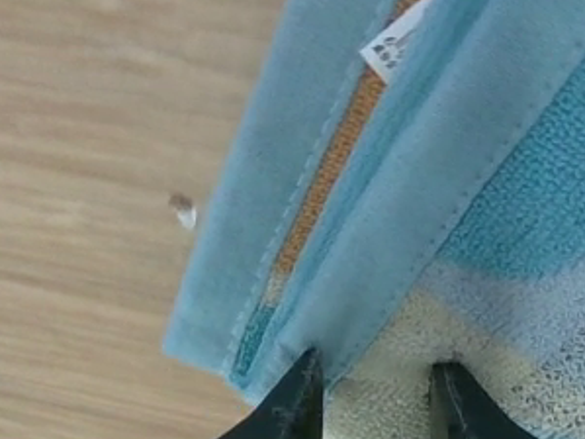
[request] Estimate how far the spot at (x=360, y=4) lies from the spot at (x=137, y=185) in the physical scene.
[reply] 5.9 centimetres
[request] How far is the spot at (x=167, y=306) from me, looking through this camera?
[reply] 16.7 centimetres
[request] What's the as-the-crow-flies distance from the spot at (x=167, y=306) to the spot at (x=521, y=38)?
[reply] 9.2 centimetres
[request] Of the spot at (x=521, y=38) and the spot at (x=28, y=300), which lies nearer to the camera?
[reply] The spot at (x=521, y=38)
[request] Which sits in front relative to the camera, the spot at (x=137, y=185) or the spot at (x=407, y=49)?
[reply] The spot at (x=407, y=49)
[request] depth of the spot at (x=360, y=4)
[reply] 12.6 centimetres
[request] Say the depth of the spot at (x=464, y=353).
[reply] 14.1 centimetres
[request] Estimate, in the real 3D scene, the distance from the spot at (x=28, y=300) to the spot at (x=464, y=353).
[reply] 9.8 centimetres
